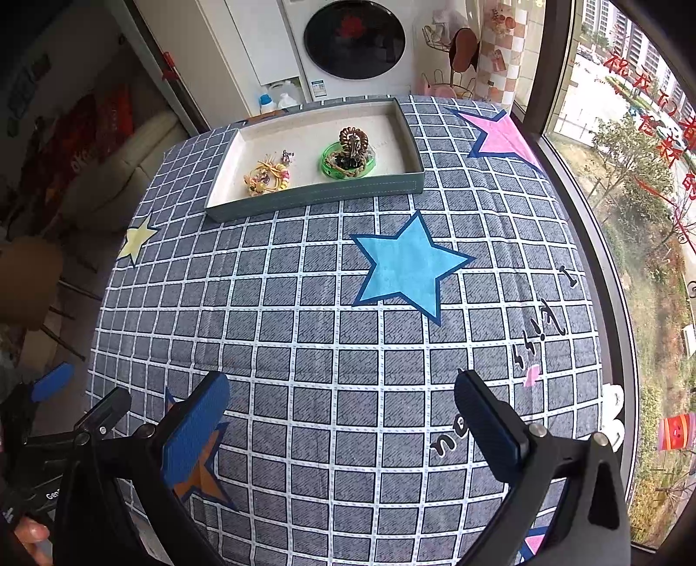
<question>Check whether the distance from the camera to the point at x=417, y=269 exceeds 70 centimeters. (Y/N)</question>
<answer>N</answer>
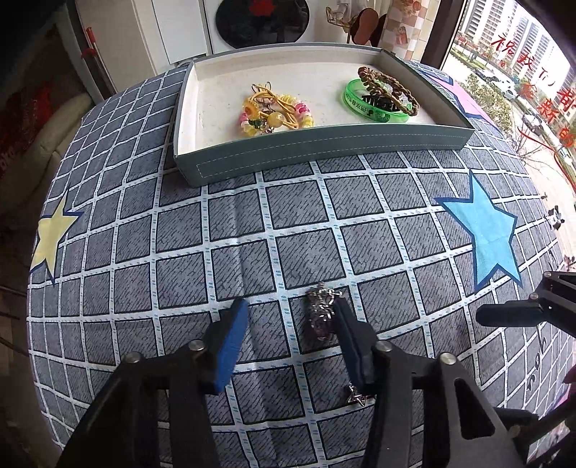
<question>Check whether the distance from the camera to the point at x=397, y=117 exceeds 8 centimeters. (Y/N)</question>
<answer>Y</answer>
